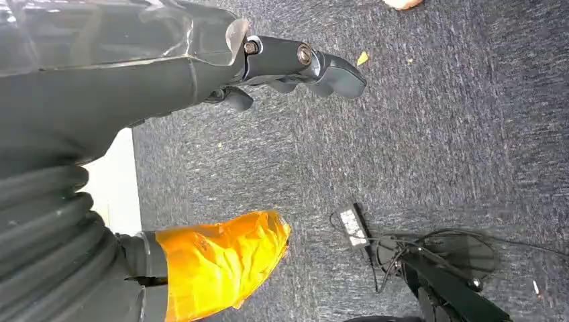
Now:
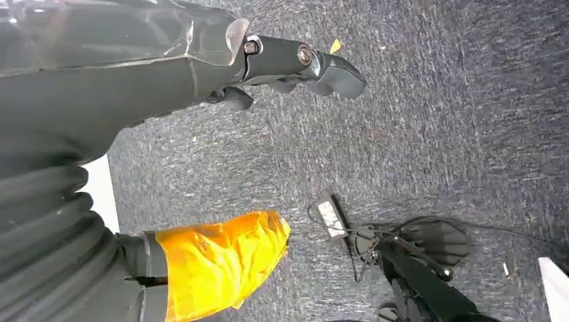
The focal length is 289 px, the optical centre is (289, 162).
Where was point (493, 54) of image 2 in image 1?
[524, 67]
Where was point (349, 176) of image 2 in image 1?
[373, 185]
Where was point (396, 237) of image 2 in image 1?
[419, 248]
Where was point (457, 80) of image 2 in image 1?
[486, 93]
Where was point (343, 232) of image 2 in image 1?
[365, 241]
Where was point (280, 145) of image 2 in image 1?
[304, 153]
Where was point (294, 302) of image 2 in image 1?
[311, 311]
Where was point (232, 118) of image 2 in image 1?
[258, 125]
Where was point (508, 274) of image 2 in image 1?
[538, 292]
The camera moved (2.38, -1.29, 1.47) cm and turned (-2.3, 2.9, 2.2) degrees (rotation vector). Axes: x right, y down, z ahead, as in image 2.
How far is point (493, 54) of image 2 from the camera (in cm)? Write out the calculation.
In image 1: (524, 67)
Lens distortion: small
With the camera's turn undone = (524, 67) rotated by (2.3, -2.9, -2.2) degrees = (500, 49)
Disparity in x = 500 − 493 = 7 px, too small to triangulate
Estimated depth ≈ 55.2 cm
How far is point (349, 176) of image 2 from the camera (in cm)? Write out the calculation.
In image 1: (373, 185)
Lens distortion: small
With the camera's turn undone = (373, 185) rotated by (2.3, -2.9, -2.2) degrees = (358, 170)
Disparity in x = 358 − 349 = 9 px, too small to triangulate
Estimated depth ≈ 70.8 cm
